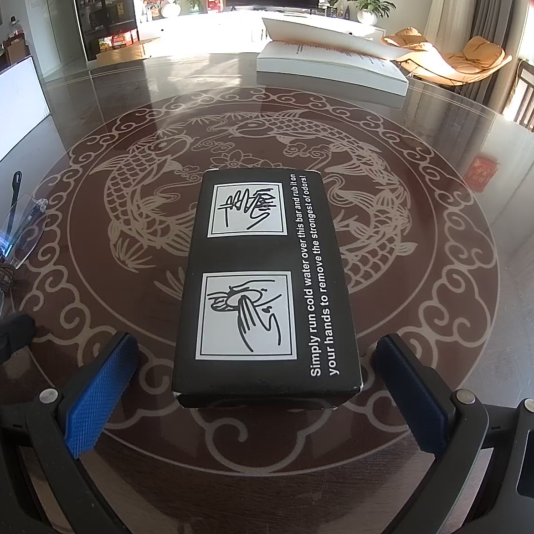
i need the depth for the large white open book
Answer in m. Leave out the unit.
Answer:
0.286
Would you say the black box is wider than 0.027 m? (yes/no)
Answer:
Yes.
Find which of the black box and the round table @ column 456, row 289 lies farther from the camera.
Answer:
round table
